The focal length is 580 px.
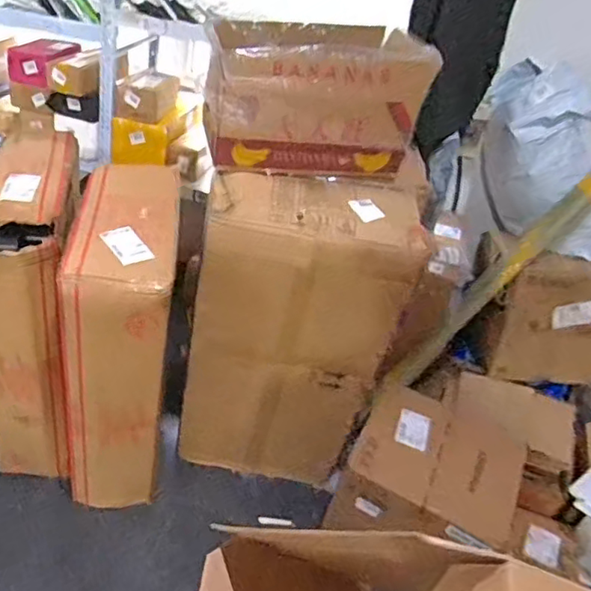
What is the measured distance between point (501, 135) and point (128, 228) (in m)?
0.938

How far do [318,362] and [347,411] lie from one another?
6.49 inches

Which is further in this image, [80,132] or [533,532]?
[80,132]

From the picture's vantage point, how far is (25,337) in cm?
118.9

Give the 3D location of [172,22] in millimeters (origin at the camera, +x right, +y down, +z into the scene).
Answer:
(-351, -755, 1593)

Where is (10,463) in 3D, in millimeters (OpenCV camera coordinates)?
(-735, 439, 1360)

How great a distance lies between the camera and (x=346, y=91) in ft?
4.110

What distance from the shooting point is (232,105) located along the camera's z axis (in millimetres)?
1244

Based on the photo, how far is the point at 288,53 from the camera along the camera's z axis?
1198 mm

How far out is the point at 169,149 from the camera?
1760 mm

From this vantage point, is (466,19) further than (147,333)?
Yes

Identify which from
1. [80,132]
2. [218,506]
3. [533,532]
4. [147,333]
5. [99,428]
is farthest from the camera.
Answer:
[80,132]

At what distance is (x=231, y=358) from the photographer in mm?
1401

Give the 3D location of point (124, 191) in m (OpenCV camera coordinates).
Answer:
(-0.383, -0.228, 1.236)

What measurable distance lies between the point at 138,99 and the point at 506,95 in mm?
980

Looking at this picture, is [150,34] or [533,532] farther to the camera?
[150,34]

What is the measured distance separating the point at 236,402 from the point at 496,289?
2.220 ft

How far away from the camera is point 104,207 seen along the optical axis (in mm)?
1191

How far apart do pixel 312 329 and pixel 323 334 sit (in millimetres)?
27

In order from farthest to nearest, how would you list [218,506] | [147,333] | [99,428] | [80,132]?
[80,132], [218,506], [99,428], [147,333]

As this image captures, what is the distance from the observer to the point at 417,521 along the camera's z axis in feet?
4.218

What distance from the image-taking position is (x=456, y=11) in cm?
139.4

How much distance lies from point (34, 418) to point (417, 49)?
46.27 inches
